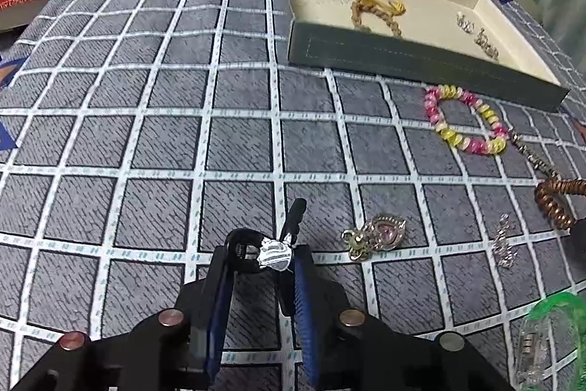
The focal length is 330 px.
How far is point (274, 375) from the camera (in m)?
0.111
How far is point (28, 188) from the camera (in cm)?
14.5
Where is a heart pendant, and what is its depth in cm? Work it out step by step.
Location: (374, 236)
Opposite edges: (369, 220), (382, 251)
Size in the image = √((382 - 369)² + (251 - 220)²) = 34 px
Physical size ≈ 1.6 cm
Distance from the camera = focal length · physical size / size in the image = 330 · 1.6 / 34 = 15.5 cm
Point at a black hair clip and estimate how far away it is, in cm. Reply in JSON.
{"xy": [260, 247], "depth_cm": 11.2}
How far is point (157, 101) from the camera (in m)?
0.188
